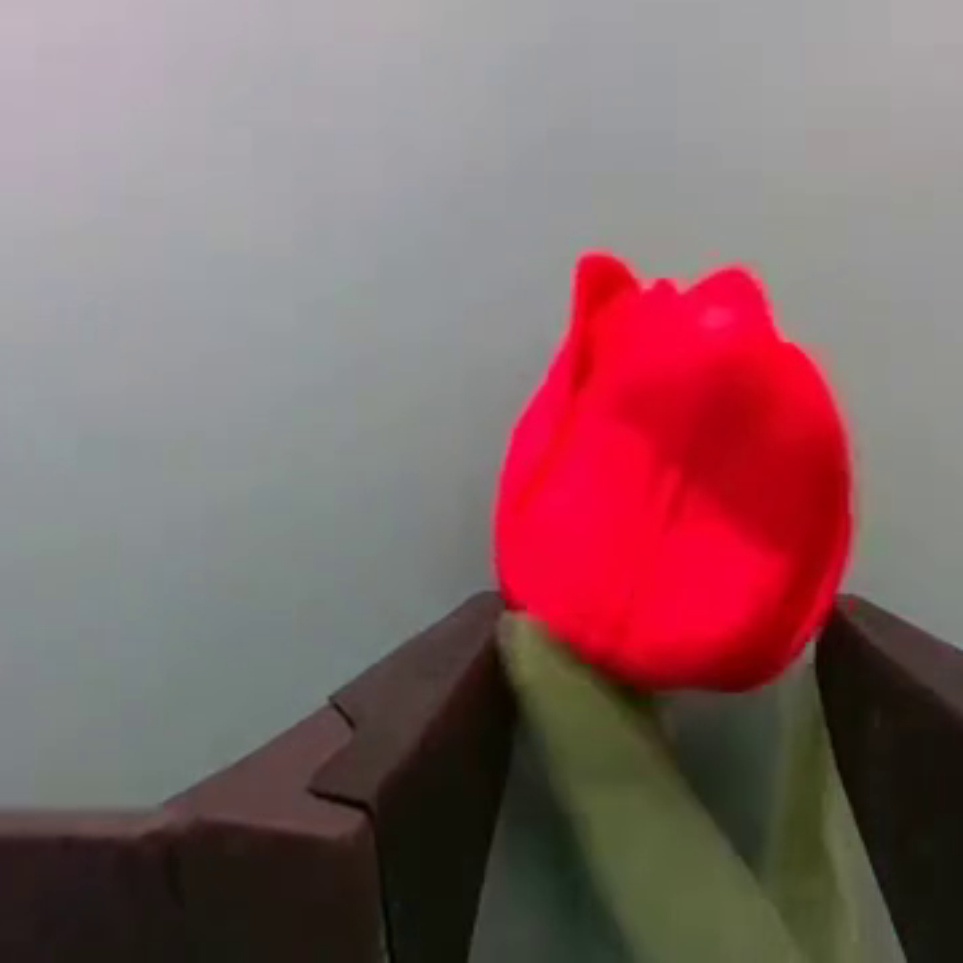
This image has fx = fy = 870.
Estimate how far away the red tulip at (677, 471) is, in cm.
8.3
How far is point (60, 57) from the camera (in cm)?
10.7
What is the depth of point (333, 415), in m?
0.104
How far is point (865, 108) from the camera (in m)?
0.140
